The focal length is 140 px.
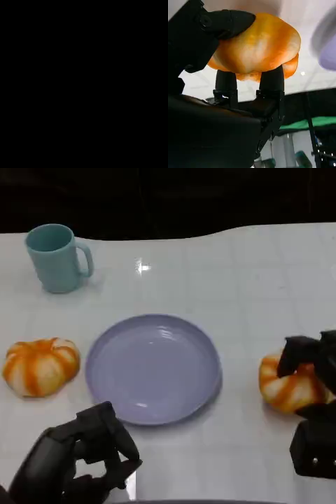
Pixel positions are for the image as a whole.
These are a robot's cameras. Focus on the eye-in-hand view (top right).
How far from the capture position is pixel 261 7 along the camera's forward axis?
6.49 inches

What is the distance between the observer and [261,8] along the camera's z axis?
6.57 inches

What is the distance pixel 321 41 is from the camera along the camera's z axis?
211mm

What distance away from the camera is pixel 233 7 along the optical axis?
0.167 meters

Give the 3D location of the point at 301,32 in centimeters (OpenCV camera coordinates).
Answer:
(7.4, -7.7, 19.8)

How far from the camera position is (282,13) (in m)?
0.172

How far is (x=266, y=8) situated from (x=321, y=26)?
0.084 m

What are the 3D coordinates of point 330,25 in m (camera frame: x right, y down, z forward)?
(0.112, -0.084, 0.185)

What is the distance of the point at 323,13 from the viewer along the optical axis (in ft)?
0.551

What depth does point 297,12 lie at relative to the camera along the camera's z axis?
170 millimetres

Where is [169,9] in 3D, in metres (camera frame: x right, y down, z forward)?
(-0.099, -0.090, 0.172)

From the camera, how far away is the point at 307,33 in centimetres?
19.8

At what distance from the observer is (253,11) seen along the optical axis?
171mm
